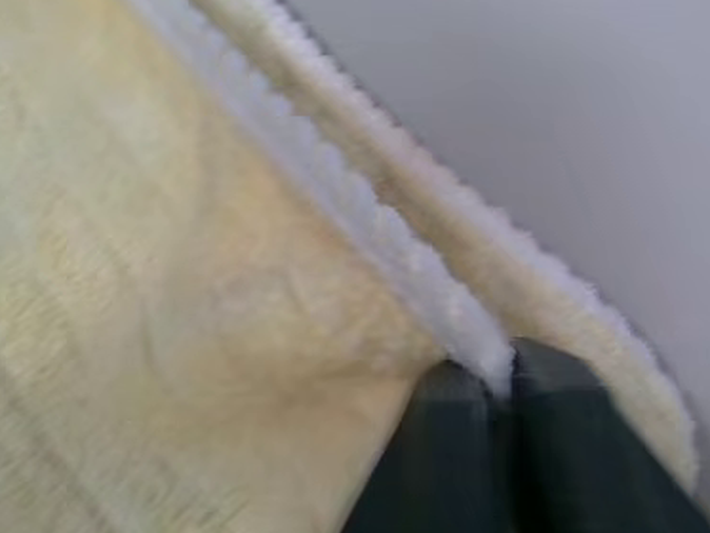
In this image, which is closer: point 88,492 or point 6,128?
Point 88,492.
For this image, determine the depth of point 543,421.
7.1 cm.
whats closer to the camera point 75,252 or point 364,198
Point 364,198.
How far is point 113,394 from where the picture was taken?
11.0 cm.
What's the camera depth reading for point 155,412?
10.6 cm.
